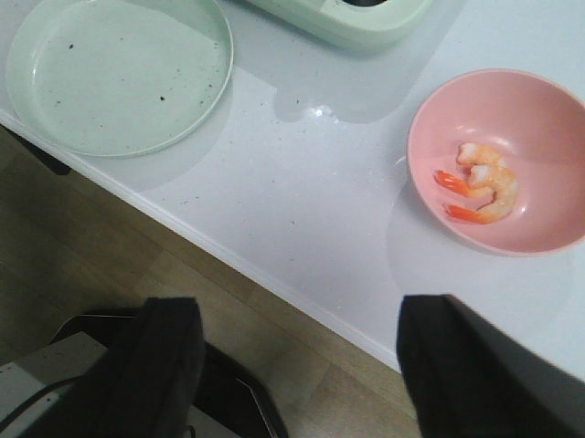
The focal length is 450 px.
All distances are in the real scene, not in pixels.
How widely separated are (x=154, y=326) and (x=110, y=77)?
33.3 cm

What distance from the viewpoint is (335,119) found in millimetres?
375

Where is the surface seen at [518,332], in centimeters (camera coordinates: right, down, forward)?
(16.1, 8.8, 32.0)

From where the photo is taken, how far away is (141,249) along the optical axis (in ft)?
3.788

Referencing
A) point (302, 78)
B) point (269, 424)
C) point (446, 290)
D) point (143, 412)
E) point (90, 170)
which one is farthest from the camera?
point (269, 424)

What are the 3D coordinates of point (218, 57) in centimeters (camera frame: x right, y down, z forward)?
(-6.1, -12.9, 38.7)

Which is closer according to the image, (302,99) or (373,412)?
(302,99)

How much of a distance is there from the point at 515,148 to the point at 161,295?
0.951m

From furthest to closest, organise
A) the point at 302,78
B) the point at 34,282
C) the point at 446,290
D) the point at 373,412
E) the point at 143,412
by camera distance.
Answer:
1. the point at 34,282
2. the point at 373,412
3. the point at 302,78
4. the point at 446,290
5. the point at 143,412

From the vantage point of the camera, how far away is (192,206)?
0.351 m

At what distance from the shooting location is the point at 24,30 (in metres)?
0.384

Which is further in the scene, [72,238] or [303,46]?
[72,238]

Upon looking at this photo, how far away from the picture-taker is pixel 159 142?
1.188 ft

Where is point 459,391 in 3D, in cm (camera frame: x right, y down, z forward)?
(3.0, 3.3, 8.2)

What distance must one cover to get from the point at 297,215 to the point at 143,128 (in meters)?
0.145

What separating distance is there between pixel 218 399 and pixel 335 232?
0.703 metres

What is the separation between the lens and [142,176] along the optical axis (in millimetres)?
360

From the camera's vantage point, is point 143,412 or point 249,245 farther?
point 249,245

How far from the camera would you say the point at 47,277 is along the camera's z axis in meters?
1.137

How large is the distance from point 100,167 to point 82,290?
87.8 cm

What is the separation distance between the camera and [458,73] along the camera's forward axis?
38.8 centimetres

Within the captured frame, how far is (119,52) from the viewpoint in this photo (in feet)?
1.286

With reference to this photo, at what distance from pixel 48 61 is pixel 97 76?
0.047 meters
